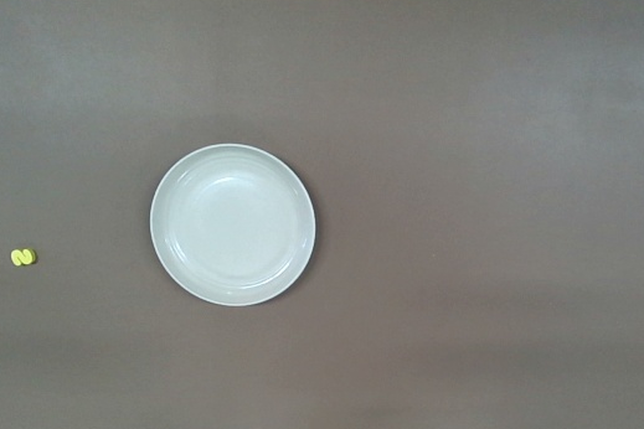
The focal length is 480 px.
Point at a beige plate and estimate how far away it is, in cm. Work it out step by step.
Pixel: (232, 225)
Edge pixels: (149, 225), (317, 225)
Size in the image = 317 - 149 = 168 px
Real size: about 20.3 cm
Depth = focal length * real size / size in the image = 480 * 20.3 / 168 = 58.0 cm
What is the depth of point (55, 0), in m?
0.537
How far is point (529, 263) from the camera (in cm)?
64.8
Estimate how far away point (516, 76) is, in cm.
59.0
